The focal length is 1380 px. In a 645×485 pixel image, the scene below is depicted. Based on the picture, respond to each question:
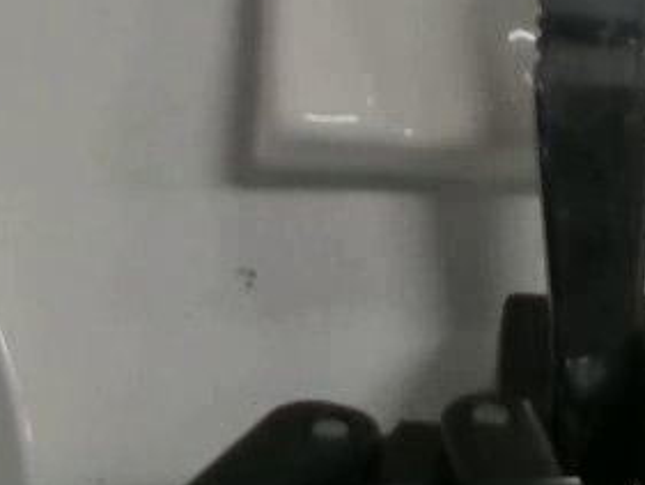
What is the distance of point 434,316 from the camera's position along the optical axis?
227 millimetres

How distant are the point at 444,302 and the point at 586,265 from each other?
0.059 m

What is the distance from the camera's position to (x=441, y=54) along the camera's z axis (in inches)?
8.46

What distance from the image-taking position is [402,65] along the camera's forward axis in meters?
0.214

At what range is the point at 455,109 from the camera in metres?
0.214

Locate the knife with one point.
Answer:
(602,58)

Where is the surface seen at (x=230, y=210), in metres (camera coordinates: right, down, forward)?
(-0.015, -0.005, 0.226)

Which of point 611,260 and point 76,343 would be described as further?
point 76,343

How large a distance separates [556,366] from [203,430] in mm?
72

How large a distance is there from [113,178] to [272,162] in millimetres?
26

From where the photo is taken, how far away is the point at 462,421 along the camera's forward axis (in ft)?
0.461

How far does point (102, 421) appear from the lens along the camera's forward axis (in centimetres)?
22.1

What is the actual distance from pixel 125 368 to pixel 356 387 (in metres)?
0.037

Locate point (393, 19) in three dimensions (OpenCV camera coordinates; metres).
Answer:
(0.011, -0.035, 0.215)

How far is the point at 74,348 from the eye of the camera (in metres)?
0.222

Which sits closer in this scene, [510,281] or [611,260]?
[611,260]

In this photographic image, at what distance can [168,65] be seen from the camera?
227mm
